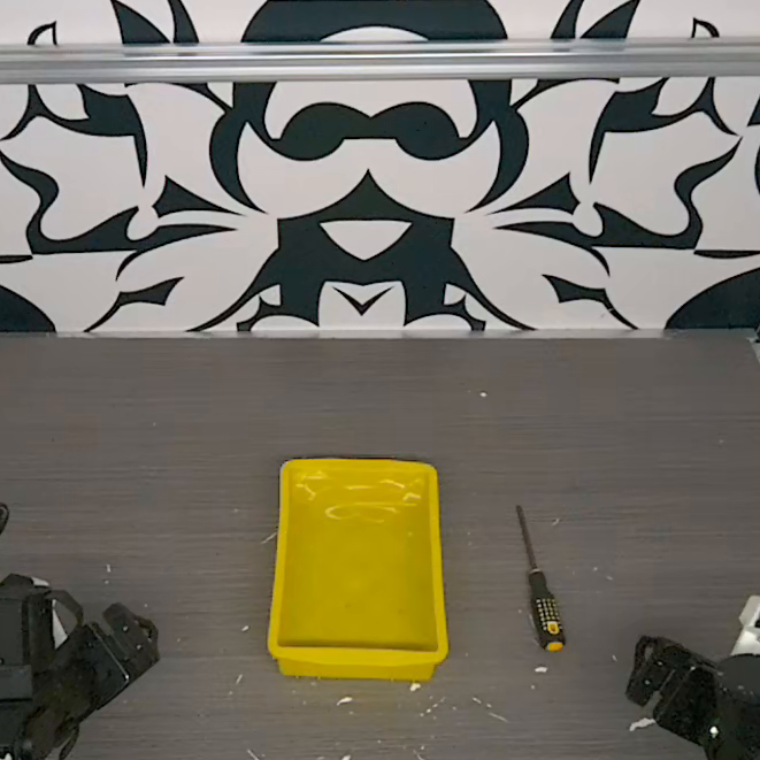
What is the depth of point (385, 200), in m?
1.116
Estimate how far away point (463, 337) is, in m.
1.272
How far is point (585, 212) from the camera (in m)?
1.131
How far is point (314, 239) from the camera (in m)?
1.163
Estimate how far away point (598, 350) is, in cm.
126.5
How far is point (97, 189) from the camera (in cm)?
110.5
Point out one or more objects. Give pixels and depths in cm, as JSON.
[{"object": "black yellow screwdriver", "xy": [549, 618], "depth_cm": 93.4}, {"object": "yellow plastic bin", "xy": [357, 538], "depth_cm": 102.1}]
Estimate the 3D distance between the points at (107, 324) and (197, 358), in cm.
14.5
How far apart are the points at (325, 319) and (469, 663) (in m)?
0.553
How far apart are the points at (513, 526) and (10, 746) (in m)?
0.635
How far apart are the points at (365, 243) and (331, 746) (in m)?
0.641
